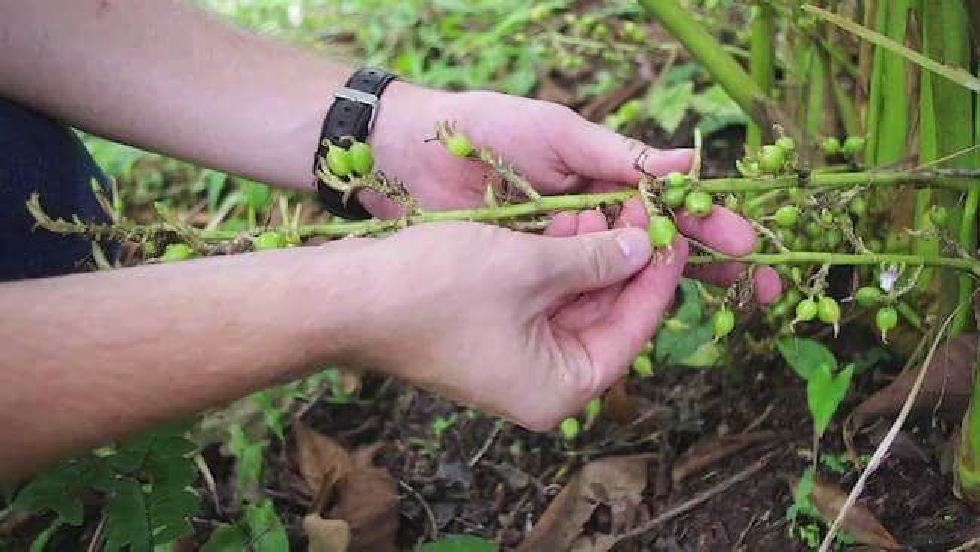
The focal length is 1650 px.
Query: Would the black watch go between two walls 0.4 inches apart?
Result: No
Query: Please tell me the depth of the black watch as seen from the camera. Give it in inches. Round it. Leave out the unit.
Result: 30
